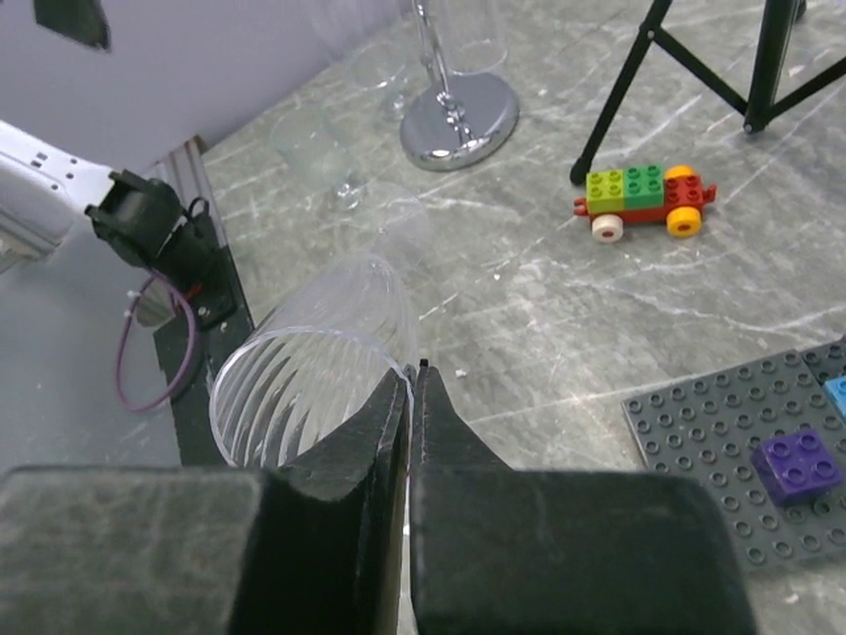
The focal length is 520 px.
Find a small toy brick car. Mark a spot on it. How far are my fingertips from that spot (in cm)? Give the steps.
Where the fingertips would meet: at (414, 379), depth: about 14.9 cm
Small toy brick car: at (636, 195), depth: about 44.7 cm
Ahead = object depth - fingertip depth = 44.7 - 14.9 = 29.8 cm
Right of the fingertips: about 18.1 cm
Down from the fingertips: about -12.1 cm
Distance = sqrt(ahead^2 + right^2 + down^2) = sqrt(29.8^2 + 18.1^2 + (-12.1)^2) = 36.9 cm
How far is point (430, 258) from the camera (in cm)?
55.3
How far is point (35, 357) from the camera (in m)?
0.711
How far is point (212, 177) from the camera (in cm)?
77.7
